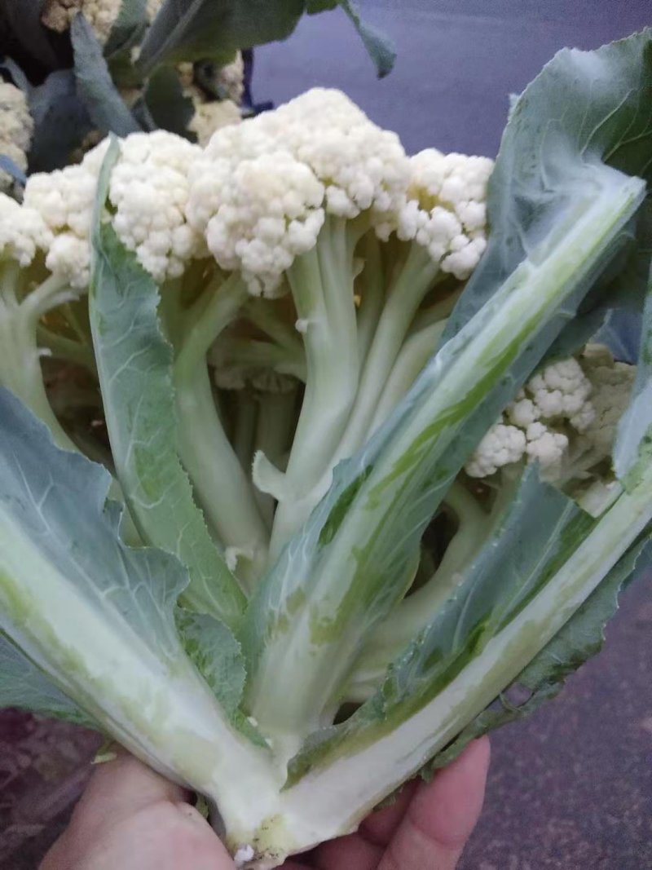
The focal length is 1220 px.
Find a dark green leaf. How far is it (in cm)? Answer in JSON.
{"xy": [147, 415], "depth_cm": 39.2}
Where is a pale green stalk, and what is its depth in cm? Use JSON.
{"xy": [322, 360], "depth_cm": 40.9}
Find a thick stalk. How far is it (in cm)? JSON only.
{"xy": [420, 461], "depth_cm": 37.7}
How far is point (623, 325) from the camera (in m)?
0.464
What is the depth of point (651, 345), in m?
0.386
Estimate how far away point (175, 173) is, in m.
0.418
